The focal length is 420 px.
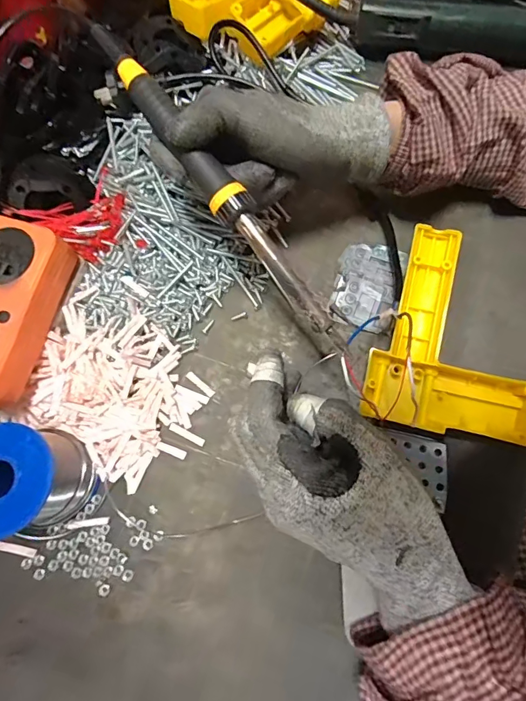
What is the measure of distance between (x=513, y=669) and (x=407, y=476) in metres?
0.095

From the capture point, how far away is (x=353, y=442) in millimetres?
213

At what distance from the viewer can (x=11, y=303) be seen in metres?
0.290

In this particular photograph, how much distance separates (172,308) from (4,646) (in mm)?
255

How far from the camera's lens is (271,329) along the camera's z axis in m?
0.337

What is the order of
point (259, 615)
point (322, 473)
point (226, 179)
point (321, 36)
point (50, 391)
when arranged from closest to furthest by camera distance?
point (322, 473)
point (226, 179)
point (259, 615)
point (50, 391)
point (321, 36)

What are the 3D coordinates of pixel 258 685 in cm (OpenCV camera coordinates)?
(-0.1, 21.6, 28.3)

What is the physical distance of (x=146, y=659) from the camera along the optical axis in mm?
292

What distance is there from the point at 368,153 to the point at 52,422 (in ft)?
0.957

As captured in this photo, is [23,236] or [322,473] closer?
[322,473]

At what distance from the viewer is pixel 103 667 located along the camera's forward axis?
0.294m

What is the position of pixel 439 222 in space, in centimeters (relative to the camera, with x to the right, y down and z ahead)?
(15.2, -11.0, 34.2)

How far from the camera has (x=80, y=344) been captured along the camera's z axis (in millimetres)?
320

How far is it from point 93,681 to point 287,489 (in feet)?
0.701

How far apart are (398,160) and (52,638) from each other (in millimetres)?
399

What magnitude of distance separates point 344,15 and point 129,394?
0.379 metres

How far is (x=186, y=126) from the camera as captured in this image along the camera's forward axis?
0.759 ft

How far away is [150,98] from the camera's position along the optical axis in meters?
0.250

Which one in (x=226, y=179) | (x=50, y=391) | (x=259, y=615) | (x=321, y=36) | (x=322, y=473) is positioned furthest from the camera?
(x=321, y=36)

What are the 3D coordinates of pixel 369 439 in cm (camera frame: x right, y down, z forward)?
(5.5, 4.5, 21.2)

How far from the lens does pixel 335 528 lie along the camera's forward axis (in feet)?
0.654

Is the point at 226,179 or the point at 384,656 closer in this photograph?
the point at 384,656

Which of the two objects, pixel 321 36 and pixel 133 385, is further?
pixel 321 36
